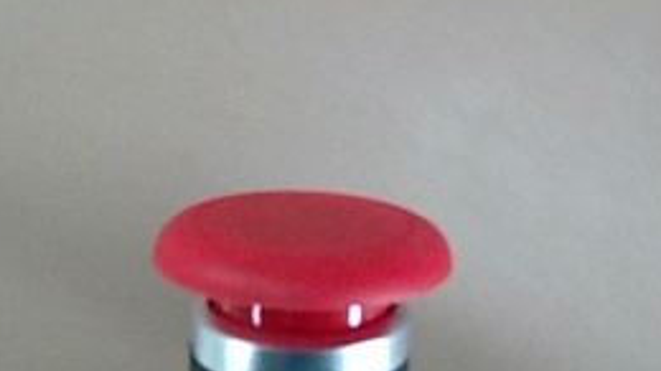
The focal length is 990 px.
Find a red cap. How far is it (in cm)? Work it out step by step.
Location: (306, 270)
Opposite edges: (158, 269), (451, 269)
Size in the image = 451 - 158 = 293 px
Physical size ≈ 3.9 cm
Distance from the camera = focal length × physical size / size in the image = 990 × 3.9 / 293 = 13.2 cm
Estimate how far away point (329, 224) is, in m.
0.139
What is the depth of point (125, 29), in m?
0.436
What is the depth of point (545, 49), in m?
0.421
